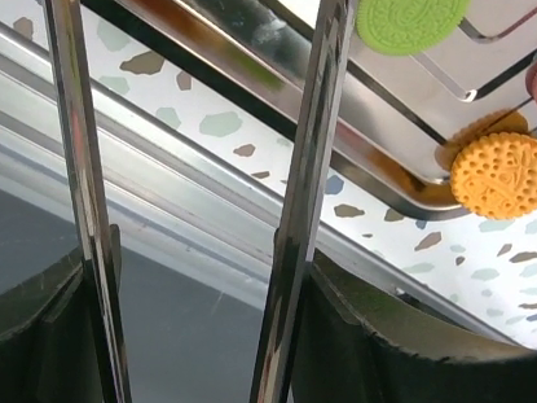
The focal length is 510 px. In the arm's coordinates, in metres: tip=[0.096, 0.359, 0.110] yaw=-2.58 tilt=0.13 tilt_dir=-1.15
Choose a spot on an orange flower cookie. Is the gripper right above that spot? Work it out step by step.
Orange flower cookie: pixel (504, 175)
Going straight down, the gripper lands at: (195, 72)
Offset right in the image ~ 0.156 m
Offset up in the image ~ -0.059 m
Image right, in the arm's axes = (cos(yaw), sin(yaw)) = (cos(-2.58), sin(-2.58)) = (-0.846, -0.533)
Image up, in the arm's axes = (-sin(yaw), cos(yaw)) = (0.533, -0.846)
Move = offset right * image right + offset up * image up = 0.156 * (-0.846, -0.533) + (-0.059) * (0.533, -0.846) = (-0.163, -0.033) m
New position = tip + move = (0.096, 0.359) + (-0.163, -0.033) = (-0.067, 0.326) m
Length of the move = sqrt((-0.163)**2 + (-0.033)**2) = 0.166 m
Lined up (within 0.02 m)? 0.166 >= 0.02, so no
